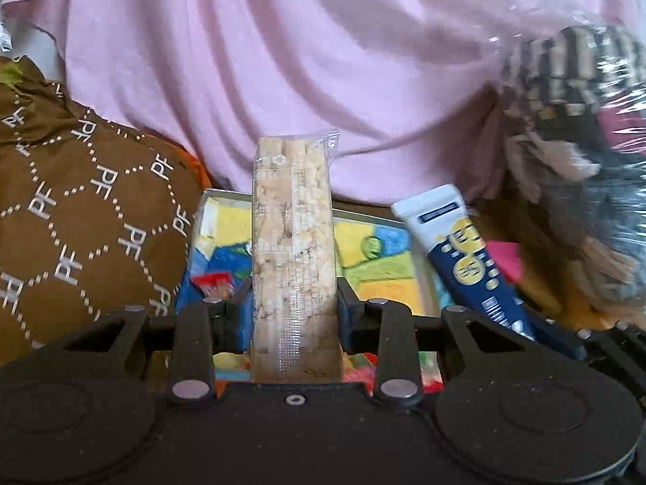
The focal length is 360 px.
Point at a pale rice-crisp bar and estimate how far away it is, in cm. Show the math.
Position in the image: (293, 249)
Endpoints: (252, 261), (336, 259)
Apparent span = √((336 - 252)² + (261 - 259)²) = 84 px
Physical span ≈ 3.5 cm
Distance from the camera = focal length · physical span / apparent span = 360 · 3.5 / 84 = 15.0 cm
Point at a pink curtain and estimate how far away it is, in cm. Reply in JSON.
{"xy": [292, 39], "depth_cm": 47.6}
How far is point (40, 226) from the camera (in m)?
0.285
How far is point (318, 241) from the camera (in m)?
0.150
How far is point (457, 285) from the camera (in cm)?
16.6
